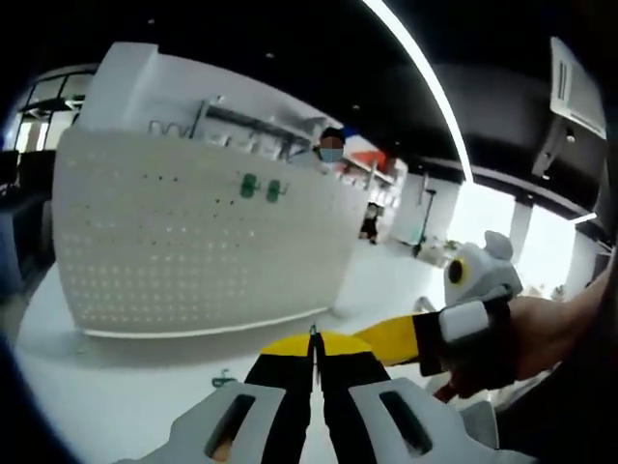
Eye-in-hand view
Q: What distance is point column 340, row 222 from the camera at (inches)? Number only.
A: 20.5
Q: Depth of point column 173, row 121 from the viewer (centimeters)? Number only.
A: 184.2
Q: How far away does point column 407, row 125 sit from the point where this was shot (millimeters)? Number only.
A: 2968
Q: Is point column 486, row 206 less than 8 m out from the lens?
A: Yes
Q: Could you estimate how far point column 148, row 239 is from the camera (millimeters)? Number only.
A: 251
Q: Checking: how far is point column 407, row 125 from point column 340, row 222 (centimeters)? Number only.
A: 351.0
